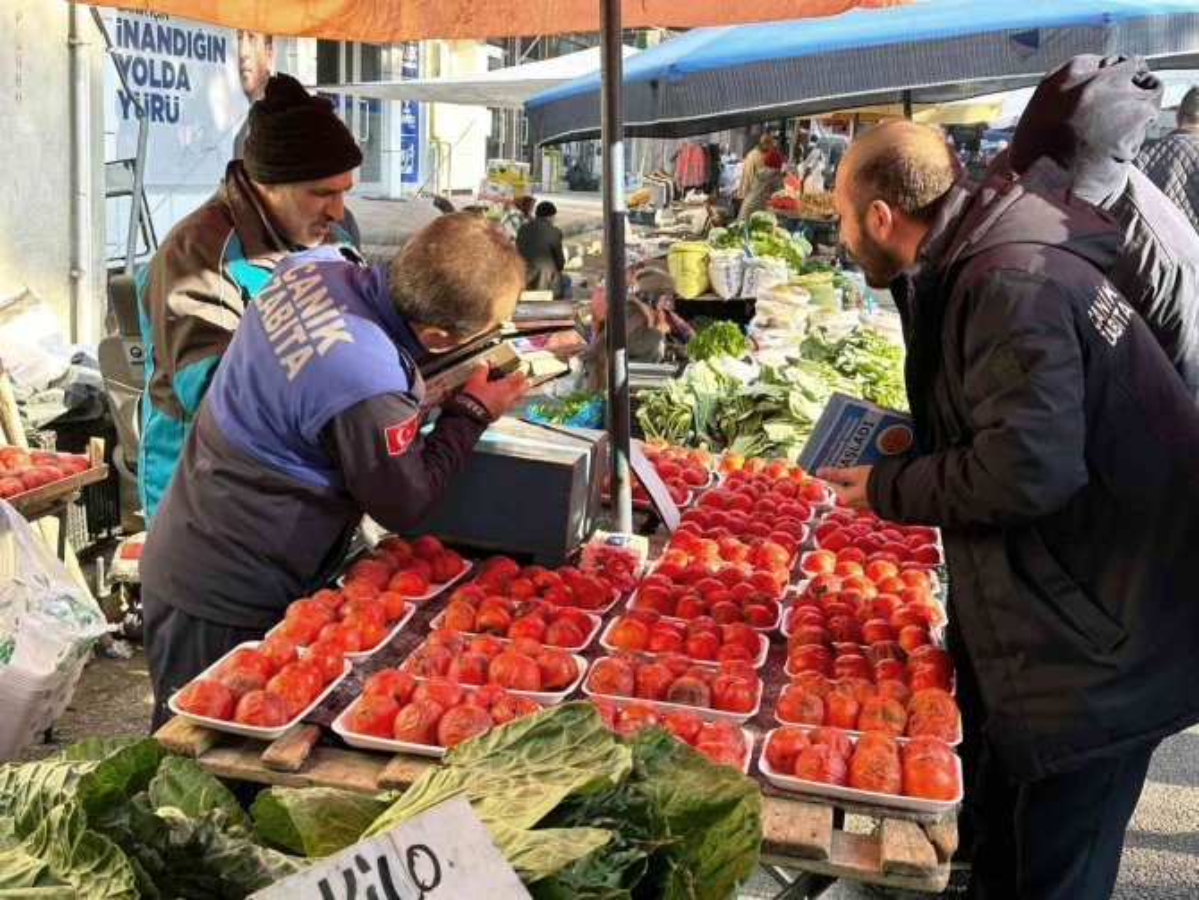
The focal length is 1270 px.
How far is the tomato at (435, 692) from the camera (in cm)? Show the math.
Edges: (417, 685), (462, 700)
True size ~ 9.7 cm
Size in the image = sqrt((462 - 417)**2 + (700 - 685)**2) = 47 px
Depth = focal length * true size / size in the image = 1270 * 9.7 / 47 = 262.1 cm
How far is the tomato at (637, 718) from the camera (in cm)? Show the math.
Edges: (615, 726), (658, 710)
True size ~ 9.4 cm
Size in the image = sqrt((658 - 615)**2 + (726 - 710)**2) = 46 px
Depth = focal length * true size / size in the image = 1270 * 9.4 / 46 = 259.5 cm
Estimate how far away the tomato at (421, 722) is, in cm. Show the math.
Edges: (393, 721), (440, 721)
True size ~ 9.1 cm
Size in the image = 440 - 393 = 47 px
Depth = focal length * true size / size in the image = 1270 * 9.1 / 47 = 245.9 cm
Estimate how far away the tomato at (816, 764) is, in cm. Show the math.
Edges: (793, 764), (847, 765)
True size ~ 10.1 cm
Size in the image = sqrt((847 - 793)**2 + (765 - 764)**2) = 54 px
Depth = focal length * true size / size in the image = 1270 * 10.1 / 54 = 237.5 cm
